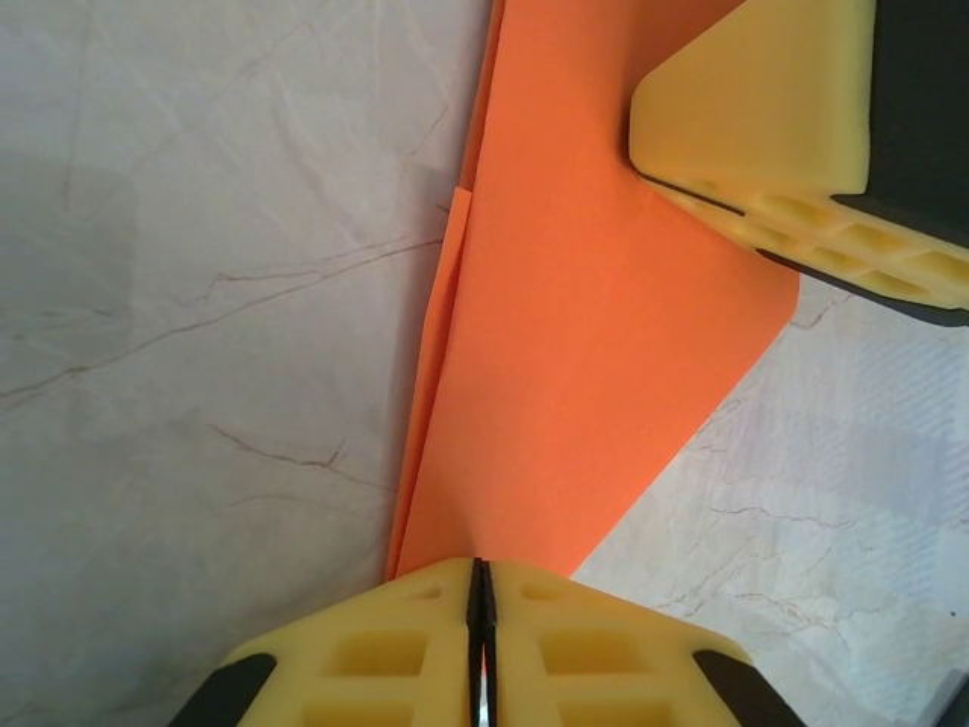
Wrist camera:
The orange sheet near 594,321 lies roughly 4.9 centimeters from the fingertips.
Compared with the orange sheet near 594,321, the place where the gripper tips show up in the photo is lower.
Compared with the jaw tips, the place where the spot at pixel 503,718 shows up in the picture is lower.
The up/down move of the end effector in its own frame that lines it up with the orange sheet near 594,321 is 3.3 centimeters up.
